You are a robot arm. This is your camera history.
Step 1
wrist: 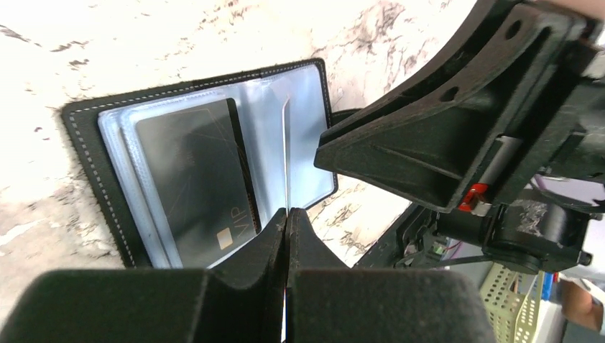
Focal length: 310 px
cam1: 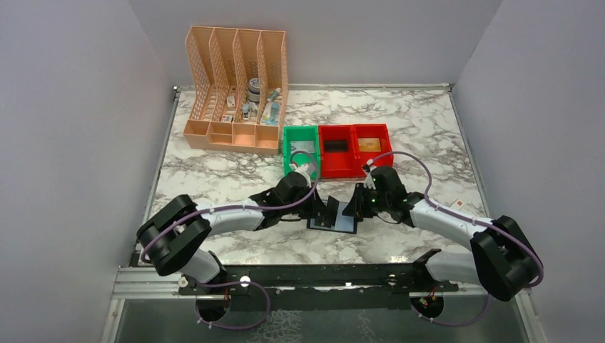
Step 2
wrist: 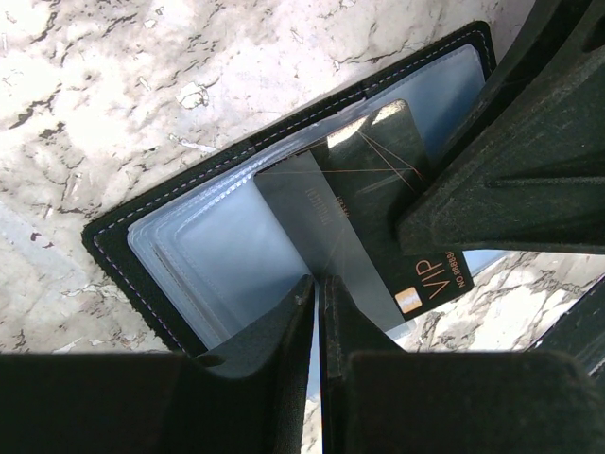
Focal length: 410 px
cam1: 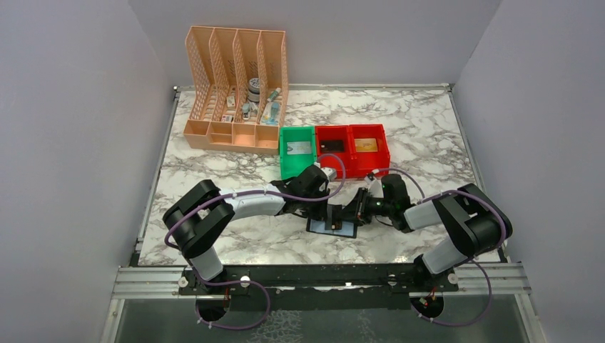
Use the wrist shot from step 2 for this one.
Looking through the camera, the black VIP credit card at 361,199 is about 6 inches away.
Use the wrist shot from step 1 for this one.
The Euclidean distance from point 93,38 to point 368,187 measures 9 inches.
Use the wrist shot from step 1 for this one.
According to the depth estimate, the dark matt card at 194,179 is 6 inches from the camera.
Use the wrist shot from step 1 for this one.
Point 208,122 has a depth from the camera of 6 inches.
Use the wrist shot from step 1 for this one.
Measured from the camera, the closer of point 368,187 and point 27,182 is point 27,182.
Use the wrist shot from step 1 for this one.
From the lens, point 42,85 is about 5 inches away.
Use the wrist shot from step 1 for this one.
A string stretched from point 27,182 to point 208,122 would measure 3 inches.
